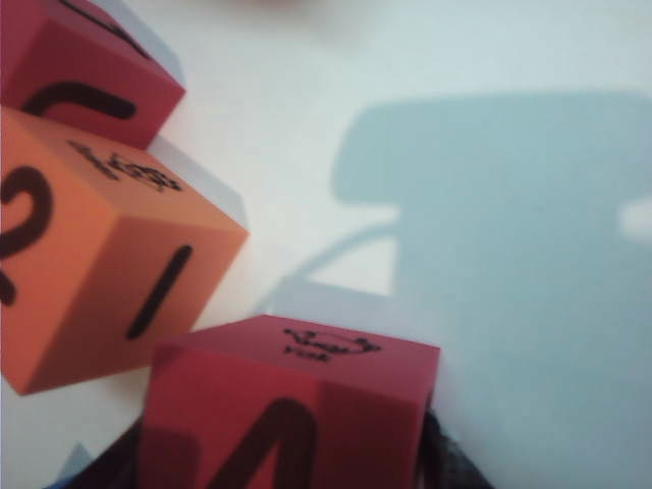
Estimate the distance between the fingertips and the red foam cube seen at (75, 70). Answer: 10.6 cm
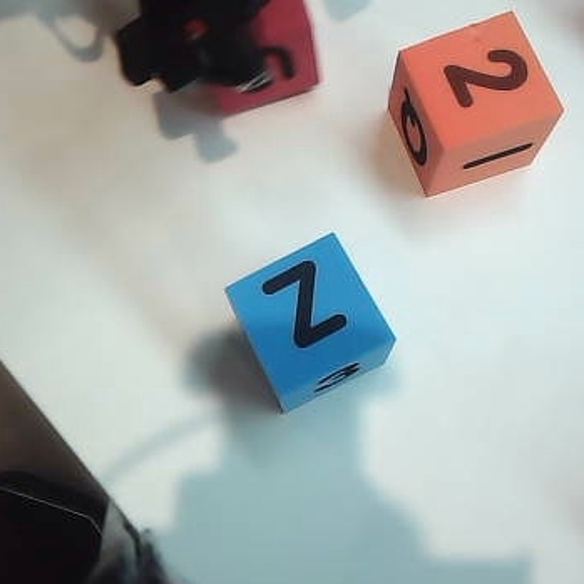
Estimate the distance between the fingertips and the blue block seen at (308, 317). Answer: 20.6 cm
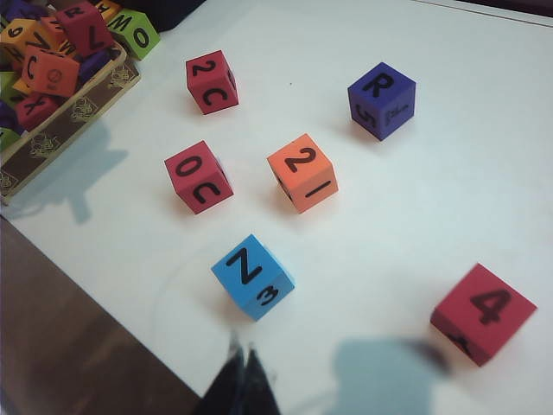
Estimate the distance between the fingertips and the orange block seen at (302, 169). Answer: 30.5 cm
